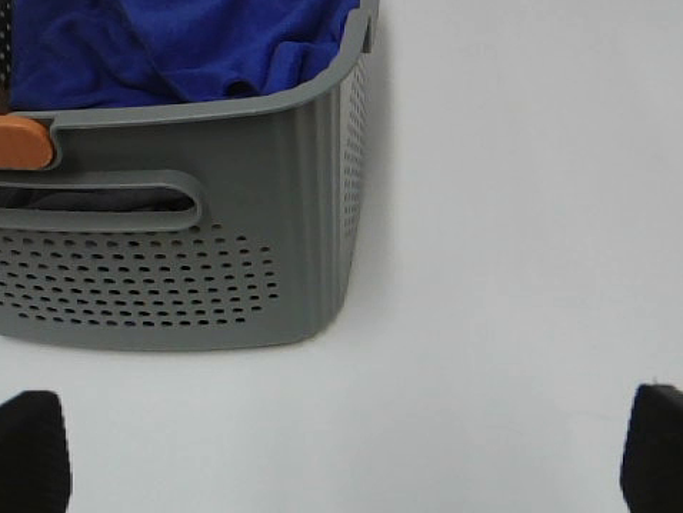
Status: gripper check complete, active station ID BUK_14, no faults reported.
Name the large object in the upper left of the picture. It is a grey plastic basket with small holes in its sides.
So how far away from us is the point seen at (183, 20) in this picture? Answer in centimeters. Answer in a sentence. The photo places the point seen at (183, 20) at a depth of 51.4 cm.
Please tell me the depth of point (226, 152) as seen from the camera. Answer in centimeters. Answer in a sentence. The distance from the camera to point (226, 152) is 29.1 cm.
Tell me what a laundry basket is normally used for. It is normally used for holding and carrying clothes or linens.
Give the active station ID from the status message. BUK_14
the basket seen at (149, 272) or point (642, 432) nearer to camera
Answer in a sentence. When the basket seen at (149, 272) and point (642, 432) are compared by distance to the camera, the closer is point (642, 432).
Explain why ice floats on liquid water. Ice floats because water expands as it freezes, making ice less dense than liquid water.
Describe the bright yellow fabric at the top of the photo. The fabric there is blue, not yellow.
